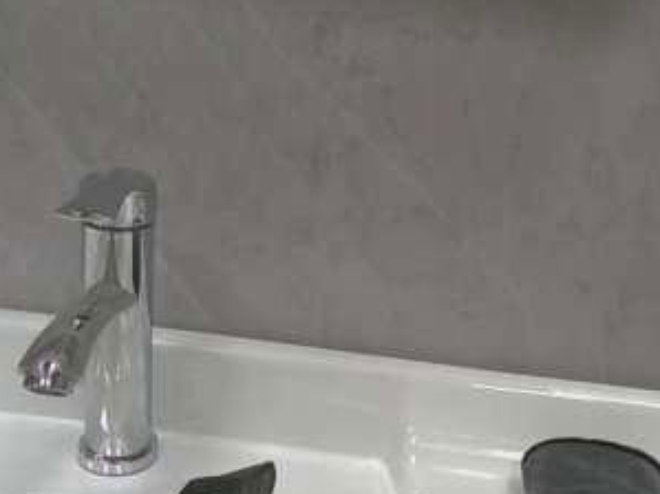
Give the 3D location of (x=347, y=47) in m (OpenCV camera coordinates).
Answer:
(0.013, -0.130, 0.570)

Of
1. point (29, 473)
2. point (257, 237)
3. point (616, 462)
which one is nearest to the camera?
point (616, 462)

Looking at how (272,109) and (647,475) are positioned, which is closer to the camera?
(647,475)

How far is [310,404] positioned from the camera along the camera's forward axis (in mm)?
603

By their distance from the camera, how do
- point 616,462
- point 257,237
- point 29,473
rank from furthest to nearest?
point 257,237 > point 29,473 > point 616,462

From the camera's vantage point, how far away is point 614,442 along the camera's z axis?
57.7cm

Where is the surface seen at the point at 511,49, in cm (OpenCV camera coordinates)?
(11.9, -12.9, 55.9)

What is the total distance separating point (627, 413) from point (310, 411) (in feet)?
0.732

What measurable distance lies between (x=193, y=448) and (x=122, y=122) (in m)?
0.225

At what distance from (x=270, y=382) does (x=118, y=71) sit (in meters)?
0.230

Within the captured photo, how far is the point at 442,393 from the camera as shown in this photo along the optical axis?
1.940 feet

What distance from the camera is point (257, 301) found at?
62.2 cm

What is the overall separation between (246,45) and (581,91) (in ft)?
0.730

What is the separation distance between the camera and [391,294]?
0.612 meters

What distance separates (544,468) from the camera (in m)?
0.518

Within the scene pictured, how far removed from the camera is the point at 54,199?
24.25 inches

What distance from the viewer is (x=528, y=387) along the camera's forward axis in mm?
592

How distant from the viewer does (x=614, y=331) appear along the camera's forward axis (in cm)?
60.4

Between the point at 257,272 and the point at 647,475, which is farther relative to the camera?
the point at 257,272

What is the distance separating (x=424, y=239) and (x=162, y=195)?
0.182m

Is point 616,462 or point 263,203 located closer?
point 616,462

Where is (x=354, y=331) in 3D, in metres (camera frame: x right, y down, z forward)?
(0.019, 0.062, 0.621)

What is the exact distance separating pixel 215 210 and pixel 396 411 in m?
0.186
